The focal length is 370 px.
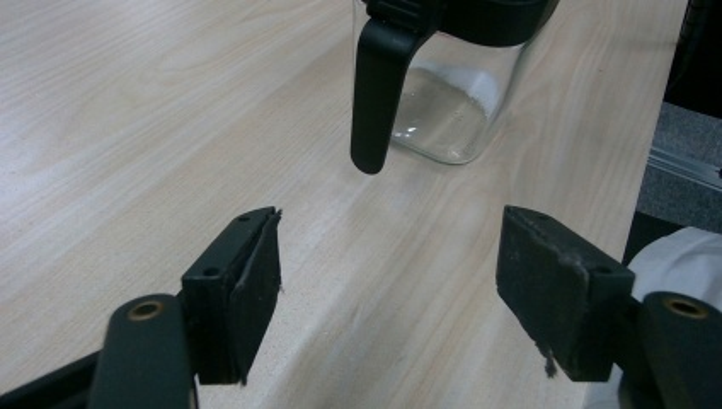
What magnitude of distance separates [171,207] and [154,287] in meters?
0.038

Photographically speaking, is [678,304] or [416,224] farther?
[416,224]

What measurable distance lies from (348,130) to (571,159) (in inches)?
4.67

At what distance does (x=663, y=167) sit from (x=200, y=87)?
1.066 m

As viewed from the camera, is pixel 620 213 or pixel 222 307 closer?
pixel 222 307

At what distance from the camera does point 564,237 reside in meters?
0.078

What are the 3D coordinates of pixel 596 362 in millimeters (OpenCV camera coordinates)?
(45, 30, 70)

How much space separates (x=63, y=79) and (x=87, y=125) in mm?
48

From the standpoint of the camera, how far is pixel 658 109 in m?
0.221

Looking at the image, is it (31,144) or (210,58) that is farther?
(210,58)

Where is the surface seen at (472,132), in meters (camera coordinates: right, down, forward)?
(0.059, -0.039, 0.196)

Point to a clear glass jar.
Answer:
(443, 106)

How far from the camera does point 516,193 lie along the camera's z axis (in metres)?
0.178

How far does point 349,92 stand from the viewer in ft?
0.710

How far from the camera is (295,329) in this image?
5.35 inches

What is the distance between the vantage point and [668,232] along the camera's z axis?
302 millimetres

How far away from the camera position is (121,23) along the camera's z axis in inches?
9.84

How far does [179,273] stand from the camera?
14.6 centimetres
